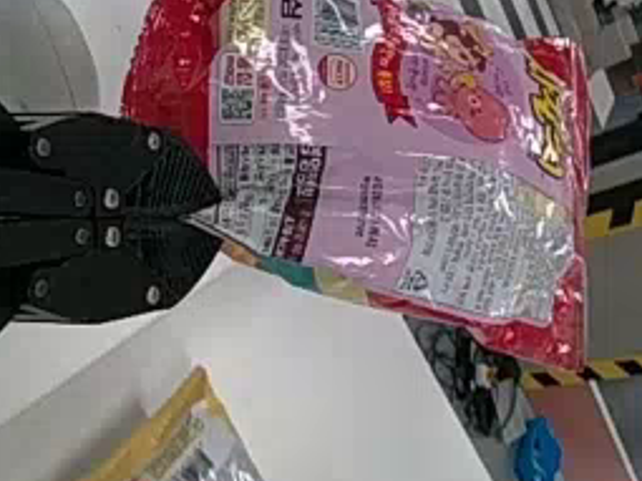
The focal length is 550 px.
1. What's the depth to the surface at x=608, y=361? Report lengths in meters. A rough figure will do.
2.1 metres or so.
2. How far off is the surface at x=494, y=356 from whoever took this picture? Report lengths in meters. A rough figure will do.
Roughly 2.2 metres from the viewpoint.
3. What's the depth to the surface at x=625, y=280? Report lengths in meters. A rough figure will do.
2.0 metres from the camera.
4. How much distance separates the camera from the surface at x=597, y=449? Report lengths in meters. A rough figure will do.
Around 2.7 metres.
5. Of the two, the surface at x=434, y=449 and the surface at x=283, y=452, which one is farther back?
It would be the surface at x=434, y=449.
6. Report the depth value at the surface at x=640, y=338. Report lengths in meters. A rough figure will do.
It's roughly 2.0 metres from the lens.
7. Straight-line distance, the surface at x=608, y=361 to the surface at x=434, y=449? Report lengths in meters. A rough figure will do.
Looks like 1.9 metres.
